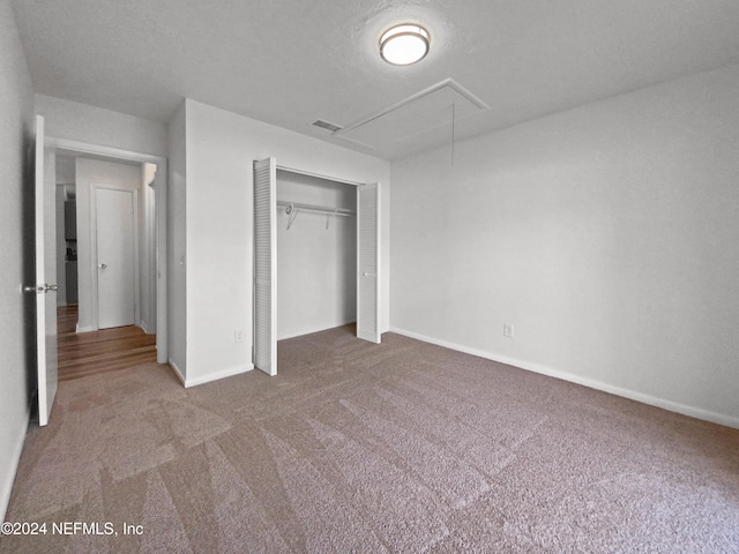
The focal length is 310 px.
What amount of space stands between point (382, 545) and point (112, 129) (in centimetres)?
396

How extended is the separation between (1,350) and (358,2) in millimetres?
2556

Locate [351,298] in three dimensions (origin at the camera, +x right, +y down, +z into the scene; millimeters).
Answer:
(-302, 361, 5277)

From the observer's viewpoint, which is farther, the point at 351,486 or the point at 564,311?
the point at 564,311

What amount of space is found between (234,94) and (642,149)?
345cm

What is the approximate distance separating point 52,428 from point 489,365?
3711 mm

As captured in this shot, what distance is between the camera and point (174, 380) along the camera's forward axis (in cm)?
297

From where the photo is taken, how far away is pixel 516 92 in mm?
2643

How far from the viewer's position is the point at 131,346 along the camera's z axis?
3973mm

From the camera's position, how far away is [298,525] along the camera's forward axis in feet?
4.63

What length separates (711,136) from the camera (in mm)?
2289

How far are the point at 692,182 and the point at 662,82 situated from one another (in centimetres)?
83

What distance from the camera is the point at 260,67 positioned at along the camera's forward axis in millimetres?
2320

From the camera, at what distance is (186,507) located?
1505 mm

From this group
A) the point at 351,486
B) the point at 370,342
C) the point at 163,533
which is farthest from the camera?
the point at 370,342

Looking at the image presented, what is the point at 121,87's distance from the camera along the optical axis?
2570 mm

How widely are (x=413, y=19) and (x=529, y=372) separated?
10.5 ft

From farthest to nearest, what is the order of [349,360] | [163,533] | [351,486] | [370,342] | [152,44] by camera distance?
[370,342], [349,360], [152,44], [351,486], [163,533]

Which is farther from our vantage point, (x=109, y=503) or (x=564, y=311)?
(x=564, y=311)

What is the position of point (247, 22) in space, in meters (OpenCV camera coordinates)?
(-0.73, -1.52, 1.86)

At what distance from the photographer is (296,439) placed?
205 centimetres

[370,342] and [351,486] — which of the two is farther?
[370,342]

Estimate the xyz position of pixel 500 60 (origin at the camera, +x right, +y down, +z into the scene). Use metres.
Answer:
(0.92, -1.53, 2.20)
